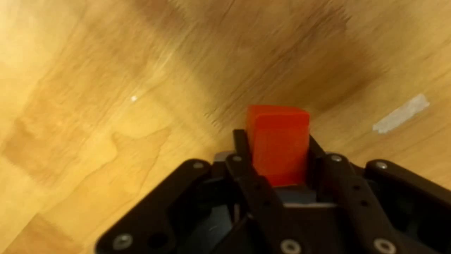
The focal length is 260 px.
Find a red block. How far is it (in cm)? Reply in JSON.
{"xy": [282, 148], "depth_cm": 14.1}
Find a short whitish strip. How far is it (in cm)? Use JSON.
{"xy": [401, 113], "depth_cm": 20.0}
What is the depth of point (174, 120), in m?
0.237
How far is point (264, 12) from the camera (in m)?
0.187
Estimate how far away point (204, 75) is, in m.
0.214
